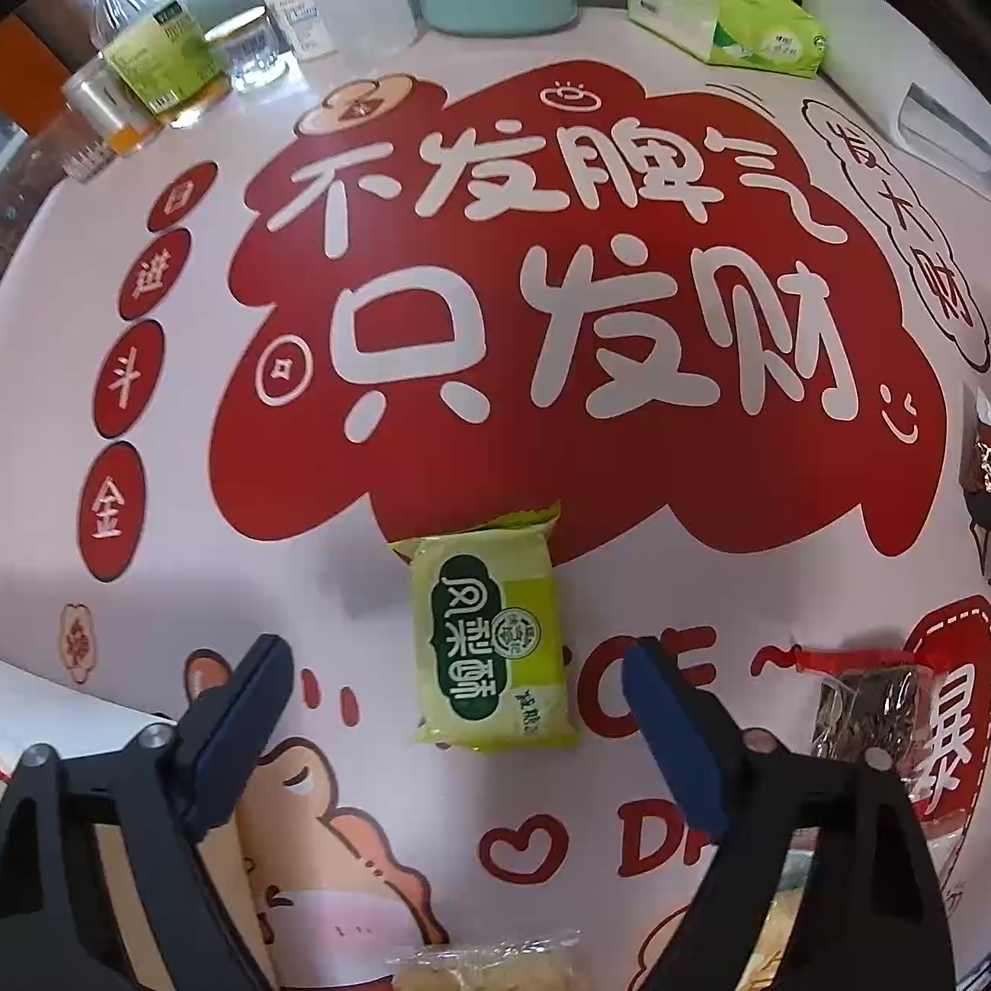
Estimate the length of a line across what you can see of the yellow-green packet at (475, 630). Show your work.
Actual span ~ 3.9 cm
Endpoints: (415, 635), (559, 625)
Span in pixels = sqrt((559 - 415)**2 + (635 - 625)**2) = 144 px
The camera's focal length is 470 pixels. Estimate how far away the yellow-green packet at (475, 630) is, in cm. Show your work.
Depth = focal length * actual span / span in pixels = 470 * 3.9 / 144 = 12.7 cm
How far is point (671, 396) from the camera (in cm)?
13.8
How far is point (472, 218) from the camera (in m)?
0.162
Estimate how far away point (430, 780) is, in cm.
13.3
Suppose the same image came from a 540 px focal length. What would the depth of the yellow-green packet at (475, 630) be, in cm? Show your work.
Depth = focal length * actual span / span in pixels = 540 * 3.9 / 144 = 14.6 cm
